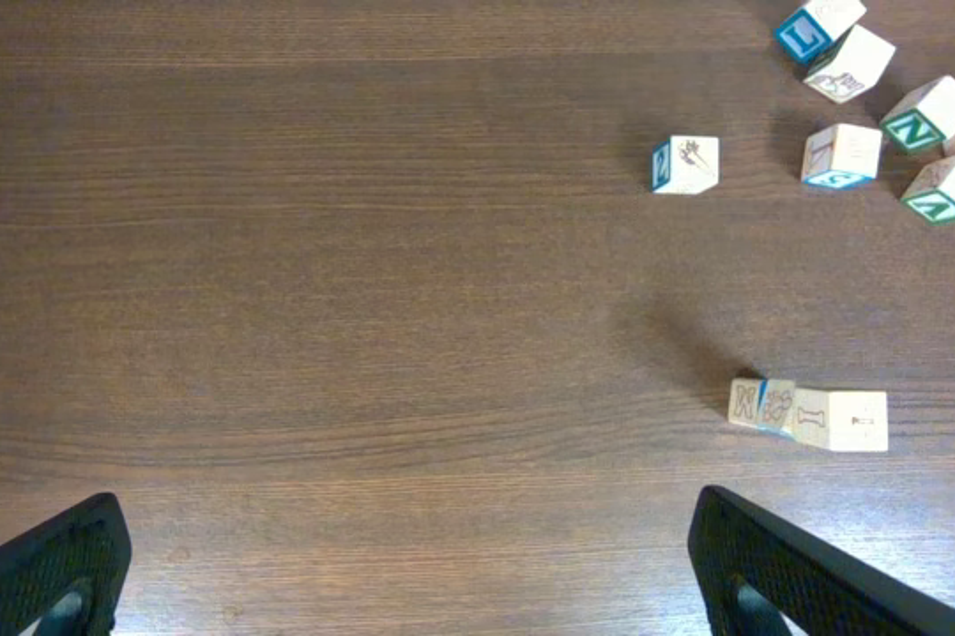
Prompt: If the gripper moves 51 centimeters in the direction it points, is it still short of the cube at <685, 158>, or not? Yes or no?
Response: no

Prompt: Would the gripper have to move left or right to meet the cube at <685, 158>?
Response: right

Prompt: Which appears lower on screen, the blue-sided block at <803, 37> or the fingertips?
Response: the fingertips

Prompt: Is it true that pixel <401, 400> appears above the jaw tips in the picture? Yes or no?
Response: yes

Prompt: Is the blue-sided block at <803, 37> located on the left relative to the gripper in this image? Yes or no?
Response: no

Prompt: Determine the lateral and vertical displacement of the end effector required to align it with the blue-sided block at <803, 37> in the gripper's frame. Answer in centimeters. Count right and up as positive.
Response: 26.2, 7.5

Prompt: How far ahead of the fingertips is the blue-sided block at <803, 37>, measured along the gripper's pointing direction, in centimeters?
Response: 35.6

